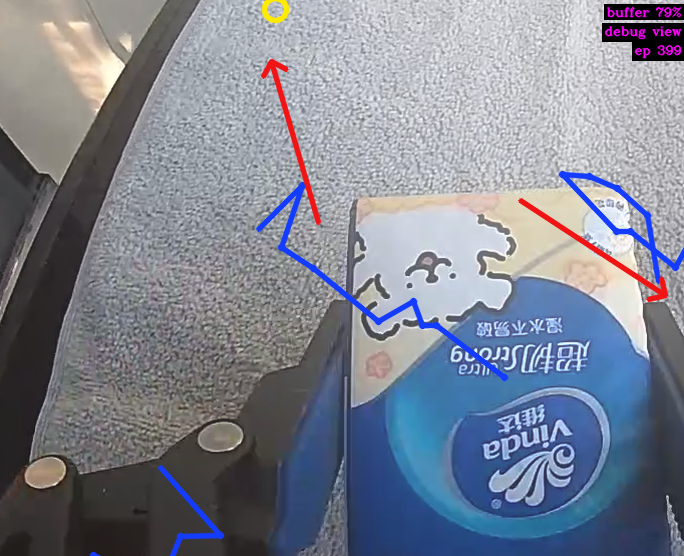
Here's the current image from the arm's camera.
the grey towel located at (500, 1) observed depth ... 22.5 centimeters
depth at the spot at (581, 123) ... 19.2 centimeters
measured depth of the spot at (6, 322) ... 20.9 centimeters
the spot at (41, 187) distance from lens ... 114.7 centimeters
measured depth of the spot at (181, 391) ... 18.1 centimeters
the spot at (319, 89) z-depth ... 21.9 centimeters
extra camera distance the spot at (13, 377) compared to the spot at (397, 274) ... 8.9 centimeters
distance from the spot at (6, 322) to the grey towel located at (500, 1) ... 23.2 centimeters
